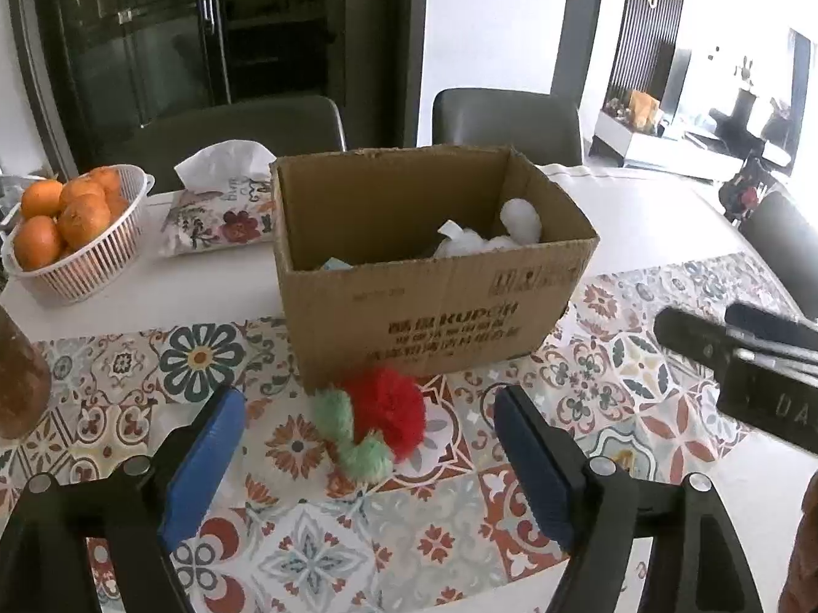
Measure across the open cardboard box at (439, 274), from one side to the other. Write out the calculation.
Real size ≈ 20.8 cm
Opposite edges: (425, 146), (451, 372)
Size in pixels = √((451 - 425)² + (372 - 146)²) = 227 px
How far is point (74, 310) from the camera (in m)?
0.382
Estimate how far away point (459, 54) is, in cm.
119.3
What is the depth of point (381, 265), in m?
0.218
